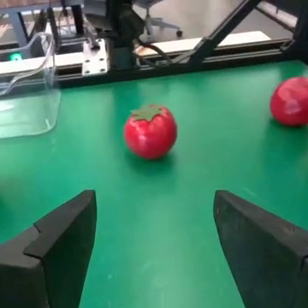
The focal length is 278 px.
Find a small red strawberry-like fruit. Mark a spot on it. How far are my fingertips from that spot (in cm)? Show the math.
Where the fingertips would meet: pixel (159, 205), depth ≈ 11.0 cm
Small red strawberry-like fruit: pixel (150, 131), depth ≈ 33.2 cm
Forward = object depth − fingertip depth = 33.2 − 11.0 = 22.2 cm
Right of the fingertips ≈ 0.9 cm
Down from the fingertips ≈ -4.9 cm
Straight-line distance = √(forward² + right² + down²) = √(22.2² + 0.9² + (-4.9)²) = 22.8 cm
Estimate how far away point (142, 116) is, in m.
0.34
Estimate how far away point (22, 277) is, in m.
0.05
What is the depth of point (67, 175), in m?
0.36
